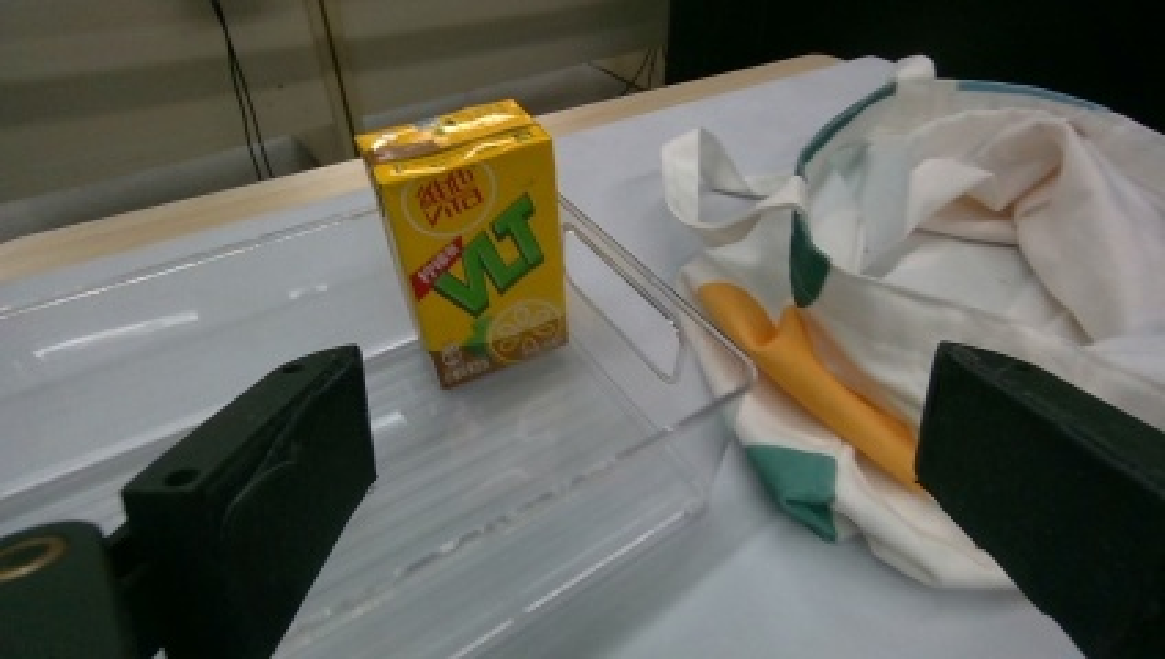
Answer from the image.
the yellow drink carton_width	6.3cm
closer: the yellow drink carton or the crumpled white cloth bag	the yellow drink carton
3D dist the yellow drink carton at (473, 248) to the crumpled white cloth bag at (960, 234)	32.4cm
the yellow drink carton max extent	11.1cm
